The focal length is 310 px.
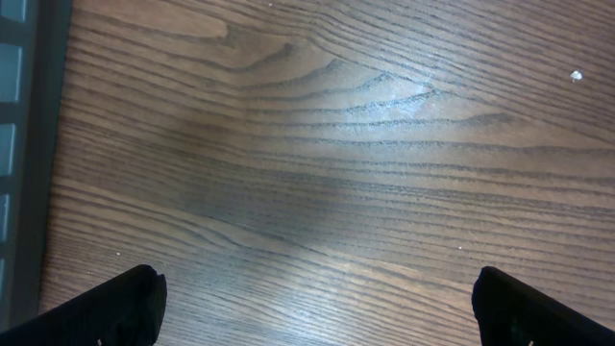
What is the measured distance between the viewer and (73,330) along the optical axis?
2.44 inches

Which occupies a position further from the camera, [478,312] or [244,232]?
[244,232]

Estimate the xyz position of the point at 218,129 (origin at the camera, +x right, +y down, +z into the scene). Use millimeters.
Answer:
(-57, -28, 197)

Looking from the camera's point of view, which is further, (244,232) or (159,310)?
(244,232)

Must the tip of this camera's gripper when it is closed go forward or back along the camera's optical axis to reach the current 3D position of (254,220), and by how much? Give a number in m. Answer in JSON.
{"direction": "forward", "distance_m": 0.115}

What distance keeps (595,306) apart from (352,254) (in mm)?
186

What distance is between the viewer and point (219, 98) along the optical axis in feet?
0.635

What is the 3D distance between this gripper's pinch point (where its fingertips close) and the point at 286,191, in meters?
0.114

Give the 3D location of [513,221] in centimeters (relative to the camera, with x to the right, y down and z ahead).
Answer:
(14.2, 3.3, 21.4)

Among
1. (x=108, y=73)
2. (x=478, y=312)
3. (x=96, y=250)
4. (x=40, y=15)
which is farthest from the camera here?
(x=96, y=250)

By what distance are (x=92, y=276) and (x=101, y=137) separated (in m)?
0.098

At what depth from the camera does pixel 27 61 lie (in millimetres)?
149

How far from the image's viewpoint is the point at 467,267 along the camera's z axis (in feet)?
0.722

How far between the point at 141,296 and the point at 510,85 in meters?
0.224

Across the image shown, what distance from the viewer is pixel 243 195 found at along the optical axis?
0.677 ft

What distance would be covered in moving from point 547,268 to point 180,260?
0.260 metres

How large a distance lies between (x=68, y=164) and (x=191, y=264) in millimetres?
102

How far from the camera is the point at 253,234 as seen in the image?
21.2 cm

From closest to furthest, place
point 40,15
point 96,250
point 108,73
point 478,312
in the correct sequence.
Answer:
point 478,312 < point 40,15 < point 108,73 < point 96,250

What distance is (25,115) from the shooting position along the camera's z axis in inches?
6.13

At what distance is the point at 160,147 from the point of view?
199 millimetres

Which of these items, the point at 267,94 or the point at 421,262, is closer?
the point at 267,94

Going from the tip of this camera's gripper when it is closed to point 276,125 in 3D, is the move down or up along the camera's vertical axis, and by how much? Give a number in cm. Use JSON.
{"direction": "up", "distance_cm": 6.4}

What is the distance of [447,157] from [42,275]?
28.8cm

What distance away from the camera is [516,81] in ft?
0.639

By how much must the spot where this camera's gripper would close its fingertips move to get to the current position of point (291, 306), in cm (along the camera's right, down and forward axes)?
(-1.1, 6.1, 12.8)

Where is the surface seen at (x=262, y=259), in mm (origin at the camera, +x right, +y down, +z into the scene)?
(-32, 59, 216)
